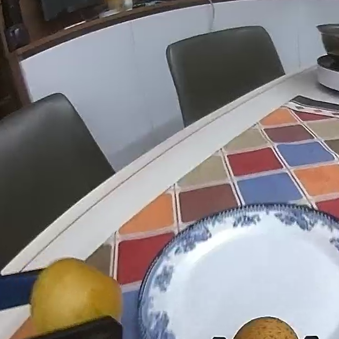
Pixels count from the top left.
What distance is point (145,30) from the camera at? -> Roughly 108.0 cm
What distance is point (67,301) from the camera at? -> Roughly 13.9 cm
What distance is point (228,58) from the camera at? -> Roughly 88.4 cm
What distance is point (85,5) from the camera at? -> Roughly 123.7 cm
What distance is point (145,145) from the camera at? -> Roughly 119.6 cm
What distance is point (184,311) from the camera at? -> Roughly 25.9 cm
